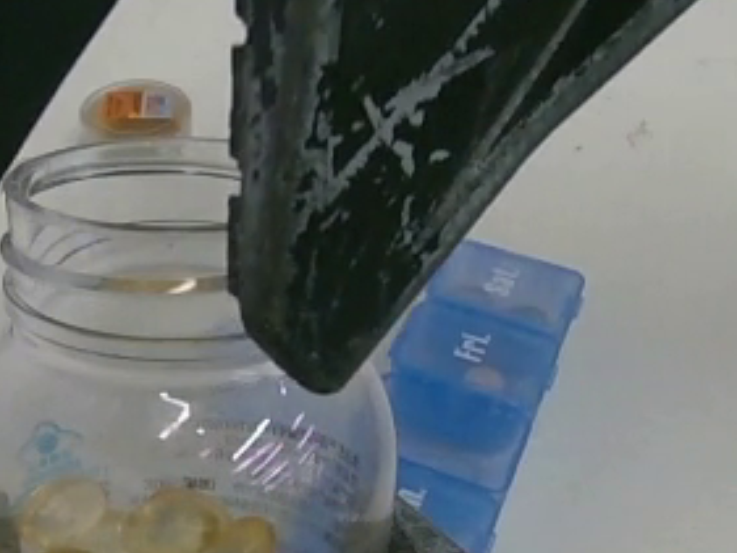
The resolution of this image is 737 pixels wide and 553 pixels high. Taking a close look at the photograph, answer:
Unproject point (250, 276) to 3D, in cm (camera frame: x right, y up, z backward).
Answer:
(-0.9, 0.0, -7.7)

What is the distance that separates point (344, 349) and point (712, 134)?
0.34 metres

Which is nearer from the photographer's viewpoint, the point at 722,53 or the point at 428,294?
the point at 428,294

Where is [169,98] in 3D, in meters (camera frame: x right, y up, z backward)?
(-0.071, 0.063, -0.368)

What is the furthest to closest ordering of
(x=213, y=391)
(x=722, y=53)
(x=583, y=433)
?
(x=722, y=53), (x=583, y=433), (x=213, y=391)

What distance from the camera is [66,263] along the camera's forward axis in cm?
9.3

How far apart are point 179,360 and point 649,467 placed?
0.678 feet

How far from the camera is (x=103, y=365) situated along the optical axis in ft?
0.31

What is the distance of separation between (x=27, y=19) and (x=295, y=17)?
8.1 cm

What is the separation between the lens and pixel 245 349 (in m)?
0.10

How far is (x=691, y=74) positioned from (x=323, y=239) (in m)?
0.38

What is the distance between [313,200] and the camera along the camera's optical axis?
7.4 cm

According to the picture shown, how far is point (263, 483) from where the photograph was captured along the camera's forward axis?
99 mm

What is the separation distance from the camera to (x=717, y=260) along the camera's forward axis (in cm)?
34.4

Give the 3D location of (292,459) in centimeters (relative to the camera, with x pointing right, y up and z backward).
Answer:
(-0.8, -1.8, -10.1)

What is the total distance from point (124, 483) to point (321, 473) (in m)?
0.02

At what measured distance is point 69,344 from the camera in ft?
0.31

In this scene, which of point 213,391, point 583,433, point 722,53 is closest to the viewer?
point 213,391

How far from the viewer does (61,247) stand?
9.4cm

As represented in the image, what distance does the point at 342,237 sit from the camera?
0.08 metres
